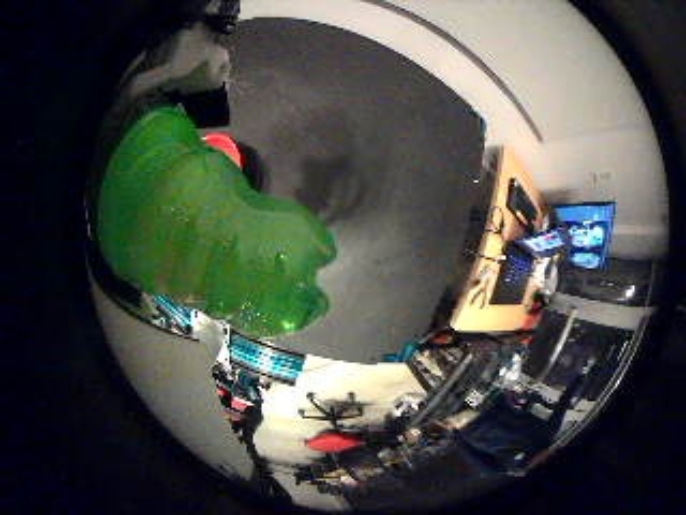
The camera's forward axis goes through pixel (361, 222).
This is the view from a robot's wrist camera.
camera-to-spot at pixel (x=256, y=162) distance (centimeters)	28
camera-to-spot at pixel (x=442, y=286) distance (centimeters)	38
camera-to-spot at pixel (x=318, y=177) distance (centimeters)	31
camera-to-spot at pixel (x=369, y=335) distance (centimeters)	32
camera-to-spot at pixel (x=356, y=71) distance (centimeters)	35
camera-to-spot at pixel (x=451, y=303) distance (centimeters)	104
